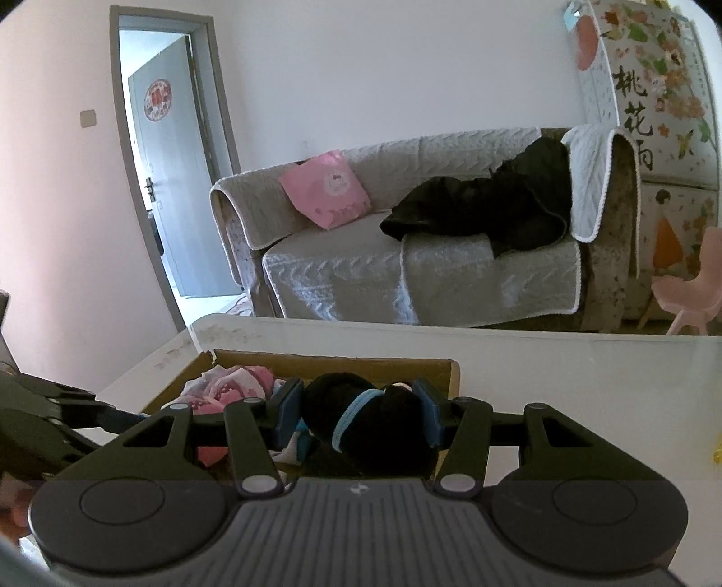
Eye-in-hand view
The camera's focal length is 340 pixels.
How far away from the viewer does point column 464, row 186 sit?
1. 53.5 cm
2. 106.1 cm
Answer:
2.
Quick one: depth of point column 440, row 225?
1. 383.9 cm
2. 726.5 cm
3. 107.2 cm
4. 202.9 cm
Answer:
3.
Measured from the camera, is point column 105, row 104 farther than point column 187, row 299?
1. No
2. Yes
Answer:
1.
Could you estimate how far point column 413, row 523 is from the camera?
1. 3.1 cm
2. 4.6 cm
Answer:
2.
Checking: how far is point column 335, row 244 from my camera right now?
1. 29.7 cm
2. 61.6 cm
3. 127.9 cm
Answer:
3.
